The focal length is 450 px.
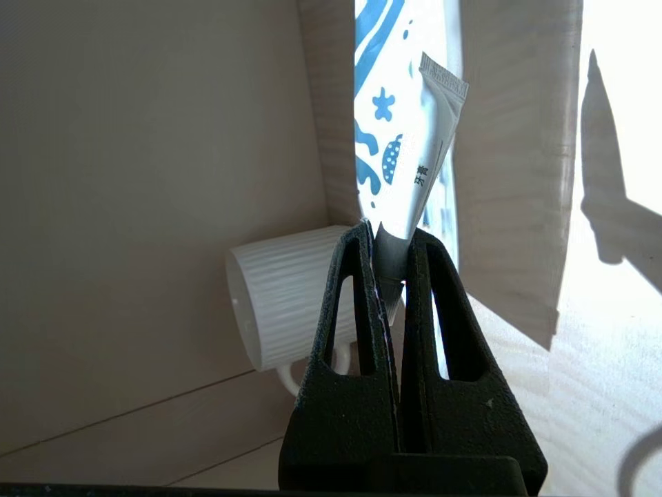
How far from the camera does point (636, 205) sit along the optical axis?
0.15m

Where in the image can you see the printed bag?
(370, 90)

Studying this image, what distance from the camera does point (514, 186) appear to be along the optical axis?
0.662 feet

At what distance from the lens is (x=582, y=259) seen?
6.96 inches

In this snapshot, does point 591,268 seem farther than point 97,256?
No

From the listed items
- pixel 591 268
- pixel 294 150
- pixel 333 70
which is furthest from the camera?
pixel 294 150

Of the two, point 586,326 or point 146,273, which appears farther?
point 146,273

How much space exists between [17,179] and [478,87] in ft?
1.02

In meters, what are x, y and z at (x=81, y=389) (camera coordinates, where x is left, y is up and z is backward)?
(0.196, -0.111, -0.359)

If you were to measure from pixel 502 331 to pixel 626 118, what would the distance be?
4.55 inches

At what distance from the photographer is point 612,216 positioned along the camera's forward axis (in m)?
0.16

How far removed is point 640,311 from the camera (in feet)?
0.52

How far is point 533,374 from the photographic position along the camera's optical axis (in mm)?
212

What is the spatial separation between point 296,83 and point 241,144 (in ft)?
0.23

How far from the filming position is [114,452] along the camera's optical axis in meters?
0.37

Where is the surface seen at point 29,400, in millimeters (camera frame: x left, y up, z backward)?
(229, -115, -347)

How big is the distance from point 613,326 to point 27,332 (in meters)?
0.38

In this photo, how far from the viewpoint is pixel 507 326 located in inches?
8.71
